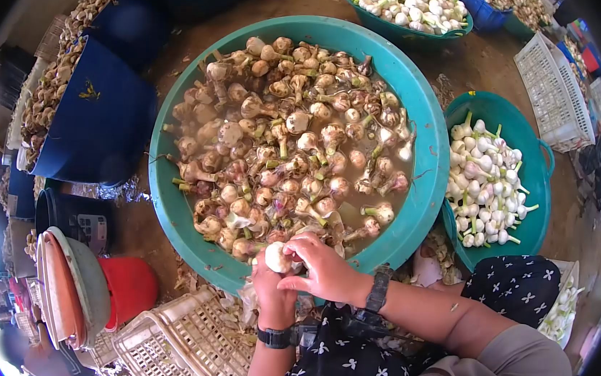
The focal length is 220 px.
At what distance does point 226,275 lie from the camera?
44.3 centimetres

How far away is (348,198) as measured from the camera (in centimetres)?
51.3

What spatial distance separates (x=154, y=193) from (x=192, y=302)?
0.322m

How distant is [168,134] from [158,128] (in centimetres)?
3.9

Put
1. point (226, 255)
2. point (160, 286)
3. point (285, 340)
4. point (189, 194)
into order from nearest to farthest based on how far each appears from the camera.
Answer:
1. point (285, 340)
2. point (226, 255)
3. point (189, 194)
4. point (160, 286)

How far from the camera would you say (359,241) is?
0.496 m

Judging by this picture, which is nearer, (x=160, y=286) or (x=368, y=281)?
(x=368, y=281)

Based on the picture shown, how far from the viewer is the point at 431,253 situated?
1.716 feet

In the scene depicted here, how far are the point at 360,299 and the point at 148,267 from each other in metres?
0.774

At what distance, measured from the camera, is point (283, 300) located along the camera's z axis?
0.316 m

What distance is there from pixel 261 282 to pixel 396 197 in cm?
37.0

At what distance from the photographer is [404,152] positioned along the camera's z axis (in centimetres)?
51.2

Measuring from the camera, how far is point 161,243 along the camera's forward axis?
693mm

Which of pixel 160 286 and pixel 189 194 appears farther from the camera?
pixel 160 286

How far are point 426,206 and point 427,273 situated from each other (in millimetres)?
226

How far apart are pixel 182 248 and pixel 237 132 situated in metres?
0.305

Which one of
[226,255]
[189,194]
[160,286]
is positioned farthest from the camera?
[160,286]

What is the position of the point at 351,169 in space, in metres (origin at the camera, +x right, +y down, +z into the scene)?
(0.121, -0.045, 0.518)

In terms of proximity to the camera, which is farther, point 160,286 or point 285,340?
point 160,286

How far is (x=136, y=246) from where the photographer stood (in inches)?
28.29

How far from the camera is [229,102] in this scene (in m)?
0.527

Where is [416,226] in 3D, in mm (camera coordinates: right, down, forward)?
(237, 75, 403)

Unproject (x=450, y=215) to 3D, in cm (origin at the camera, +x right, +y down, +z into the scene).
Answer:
(31.9, 5.5, 39.0)
